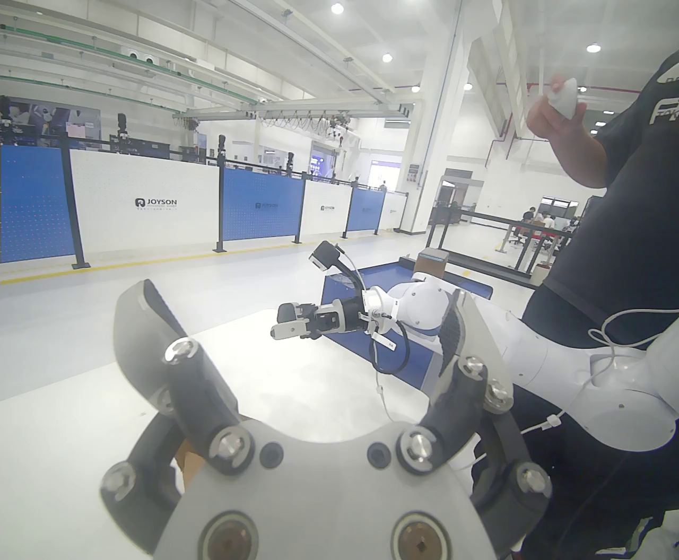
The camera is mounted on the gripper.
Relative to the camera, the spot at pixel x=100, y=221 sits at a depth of 8.0 ft.
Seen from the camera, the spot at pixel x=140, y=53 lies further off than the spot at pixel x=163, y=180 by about 5.2 ft.
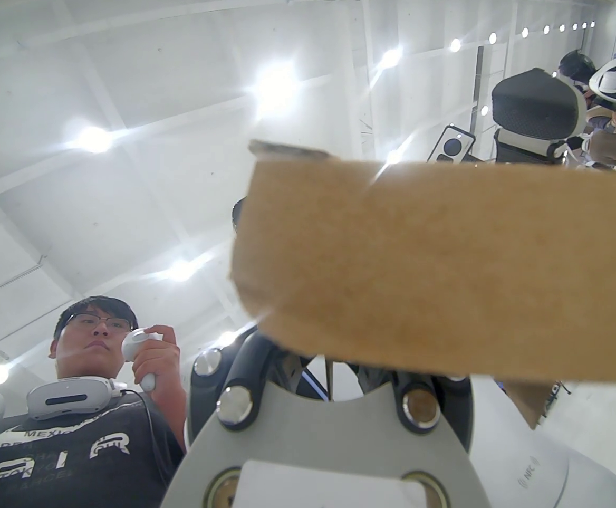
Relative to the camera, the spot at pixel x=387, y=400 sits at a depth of 0.2 ft.
